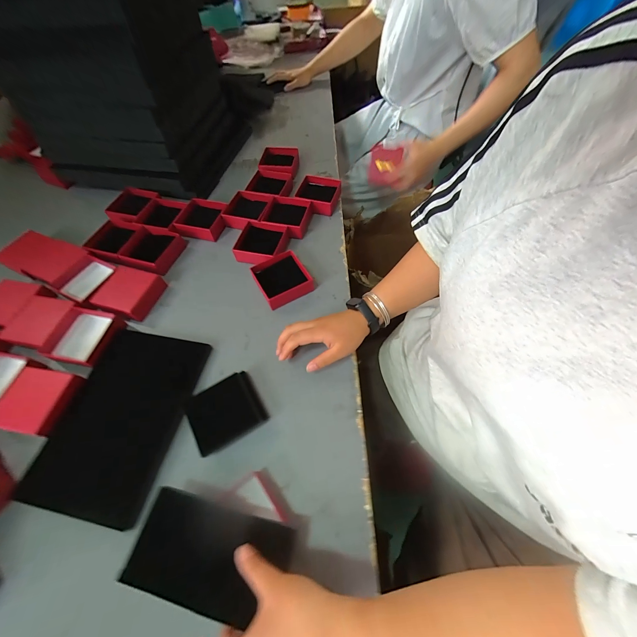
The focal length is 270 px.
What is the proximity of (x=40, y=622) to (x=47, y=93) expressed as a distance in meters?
0.849

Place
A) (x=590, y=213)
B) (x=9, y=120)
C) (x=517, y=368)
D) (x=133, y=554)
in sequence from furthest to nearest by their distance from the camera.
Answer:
1. (x=9, y=120)
2. (x=133, y=554)
3. (x=517, y=368)
4. (x=590, y=213)

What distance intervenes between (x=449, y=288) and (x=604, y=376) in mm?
137

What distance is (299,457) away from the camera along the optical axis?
365mm

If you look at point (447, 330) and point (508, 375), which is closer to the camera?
point (508, 375)

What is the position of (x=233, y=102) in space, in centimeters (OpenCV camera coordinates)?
(-24.3, -61.5, 76.9)

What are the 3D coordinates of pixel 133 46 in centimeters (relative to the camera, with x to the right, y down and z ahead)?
(-31.9, -47.0, 46.7)

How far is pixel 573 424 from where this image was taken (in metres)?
0.199

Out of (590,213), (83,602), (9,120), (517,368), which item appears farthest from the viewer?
(9,120)

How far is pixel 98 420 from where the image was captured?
0.384m

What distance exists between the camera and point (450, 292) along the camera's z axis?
11.21 inches

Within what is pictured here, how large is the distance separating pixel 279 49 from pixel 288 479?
154.8 cm

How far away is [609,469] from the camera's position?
0.181 m

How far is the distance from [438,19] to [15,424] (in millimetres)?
1135

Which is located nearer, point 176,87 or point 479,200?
point 479,200

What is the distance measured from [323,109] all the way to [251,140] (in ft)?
0.996

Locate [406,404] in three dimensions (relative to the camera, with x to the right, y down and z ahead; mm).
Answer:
(153, 148, 468)

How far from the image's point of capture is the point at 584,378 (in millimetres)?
195

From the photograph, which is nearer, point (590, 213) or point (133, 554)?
point (590, 213)

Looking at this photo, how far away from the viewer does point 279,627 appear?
0.726ft

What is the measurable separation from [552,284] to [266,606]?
35.4cm

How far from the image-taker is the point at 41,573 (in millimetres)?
326

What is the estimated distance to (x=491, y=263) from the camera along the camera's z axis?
0.233 m
